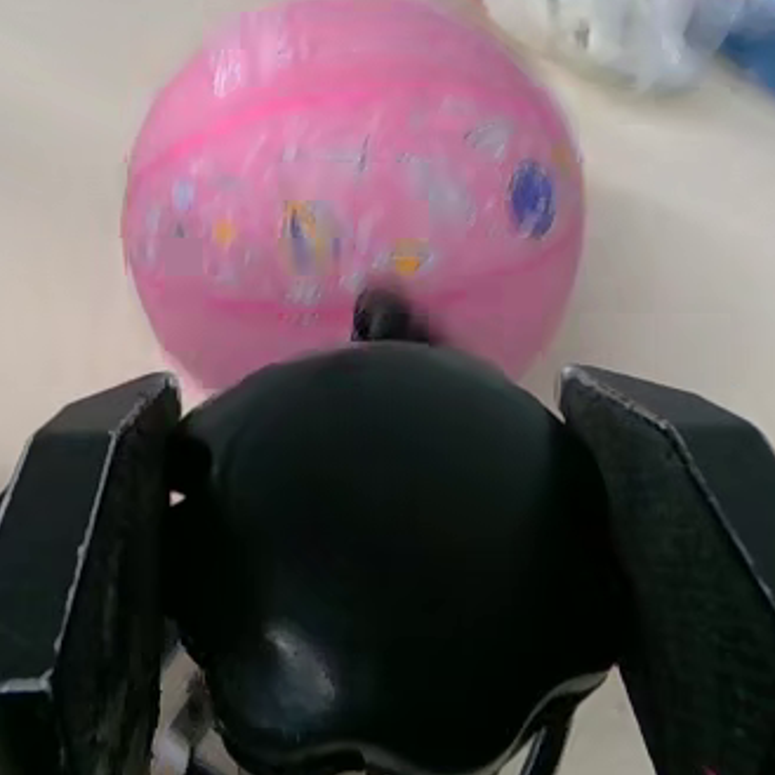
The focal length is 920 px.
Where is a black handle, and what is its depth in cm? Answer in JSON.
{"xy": [382, 561], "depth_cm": 7.6}
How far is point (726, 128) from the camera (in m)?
0.530
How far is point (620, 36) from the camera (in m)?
0.534
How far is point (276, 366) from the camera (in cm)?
9.8
